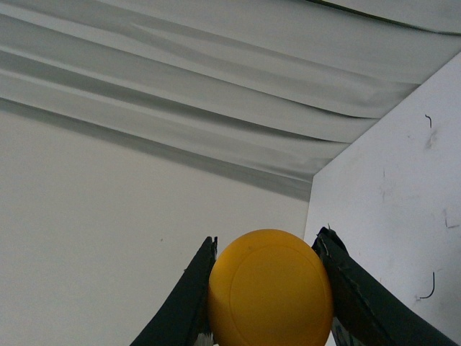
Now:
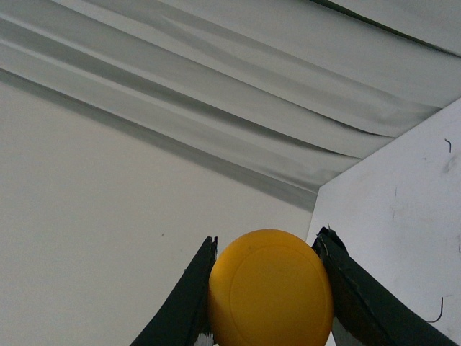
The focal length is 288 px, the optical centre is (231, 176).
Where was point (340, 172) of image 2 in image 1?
[331, 159]
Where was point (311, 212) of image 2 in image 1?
[307, 201]
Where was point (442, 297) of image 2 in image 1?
[434, 272]
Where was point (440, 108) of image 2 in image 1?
[418, 84]
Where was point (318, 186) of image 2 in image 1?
[311, 175]
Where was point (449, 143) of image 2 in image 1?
[429, 118]
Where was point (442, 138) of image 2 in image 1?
[422, 114]
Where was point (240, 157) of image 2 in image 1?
[232, 154]
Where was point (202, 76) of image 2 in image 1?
[180, 79]
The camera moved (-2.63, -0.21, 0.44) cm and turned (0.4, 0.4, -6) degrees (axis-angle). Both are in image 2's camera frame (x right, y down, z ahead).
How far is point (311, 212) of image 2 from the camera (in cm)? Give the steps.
Match in image 1: (307, 201)
Lens distortion: small
Corrected for the turn = (307, 201) rotated by (-0.4, -0.4, 6) degrees = (302, 211)
Parallax in x = 302 - 311 = -9 px, too small to triangulate
Estimated depth: about 93.1 cm
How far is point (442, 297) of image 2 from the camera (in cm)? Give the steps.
Match in image 1: (434, 272)
Lens distortion: small
Corrected for the turn = (434, 272) rotated by (-0.4, -0.4, 6) degrees = (420, 294)
Parallax in x = 420 - 442 = -22 px
Pixels from centre = 420 - 231 = 189 px
Depth = (focal length * move right - pixels from centre * move ahead) / parallax = (288 * (-2.63) - 189 * 0.44) / (-22) = (-757.44 - 83.16) / (-22) = -840.6 / (-22) = 38.2 cm
